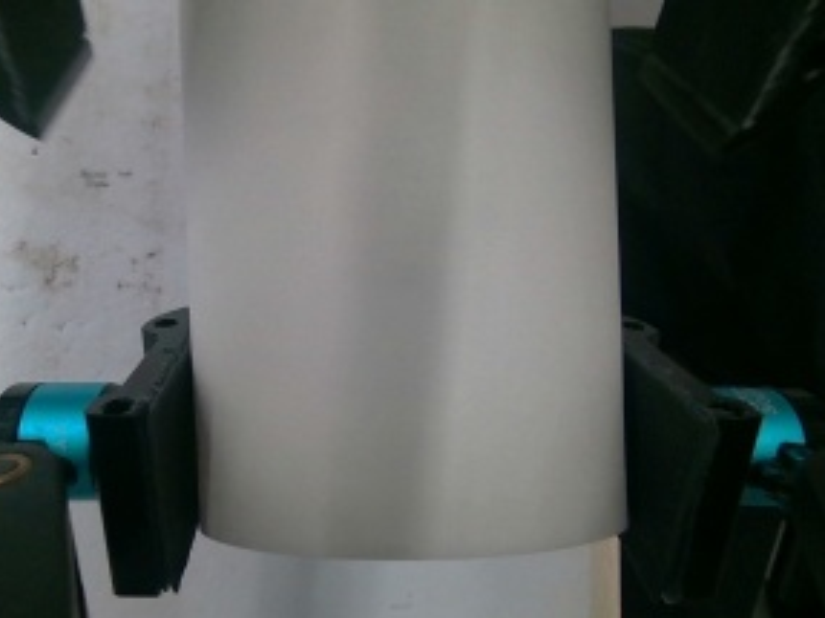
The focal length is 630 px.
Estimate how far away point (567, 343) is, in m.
0.063
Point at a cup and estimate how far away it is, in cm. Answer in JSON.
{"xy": [403, 286], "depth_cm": 5.9}
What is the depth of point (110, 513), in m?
0.064
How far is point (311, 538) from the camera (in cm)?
6.1
